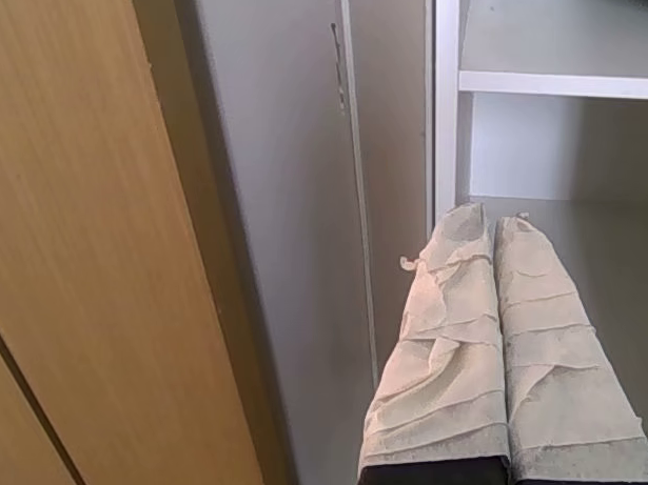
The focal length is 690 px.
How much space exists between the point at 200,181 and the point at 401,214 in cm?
15.6

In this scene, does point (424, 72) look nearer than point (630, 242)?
Yes

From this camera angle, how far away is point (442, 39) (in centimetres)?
44.2

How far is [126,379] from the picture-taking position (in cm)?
54.5

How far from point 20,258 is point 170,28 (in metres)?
0.206

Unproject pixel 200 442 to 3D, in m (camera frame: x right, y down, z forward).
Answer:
(-0.096, 0.160, 0.566)

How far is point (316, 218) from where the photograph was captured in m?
0.530

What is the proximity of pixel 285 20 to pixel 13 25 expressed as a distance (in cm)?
14.9

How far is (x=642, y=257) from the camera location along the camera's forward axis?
96.3 cm

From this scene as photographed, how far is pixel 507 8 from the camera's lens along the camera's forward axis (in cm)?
63.3

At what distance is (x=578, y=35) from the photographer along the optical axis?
1.905ft

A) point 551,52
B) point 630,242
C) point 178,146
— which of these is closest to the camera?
point 178,146

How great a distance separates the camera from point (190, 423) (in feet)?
1.823

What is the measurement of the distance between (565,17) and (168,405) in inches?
18.77

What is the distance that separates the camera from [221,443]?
1.839 feet

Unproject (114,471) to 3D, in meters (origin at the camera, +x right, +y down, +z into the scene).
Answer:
(-0.181, 0.202, 0.630)

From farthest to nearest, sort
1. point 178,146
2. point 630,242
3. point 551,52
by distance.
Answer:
point 630,242 → point 551,52 → point 178,146

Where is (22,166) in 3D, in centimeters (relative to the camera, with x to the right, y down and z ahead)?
(-17.8, -4.5, 44.3)

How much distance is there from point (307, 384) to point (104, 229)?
0.265 m

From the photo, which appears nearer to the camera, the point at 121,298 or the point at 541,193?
the point at 121,298

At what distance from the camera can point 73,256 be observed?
48.0 cm

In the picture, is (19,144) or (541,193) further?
(541,193)

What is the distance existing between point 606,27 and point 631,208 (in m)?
0.521
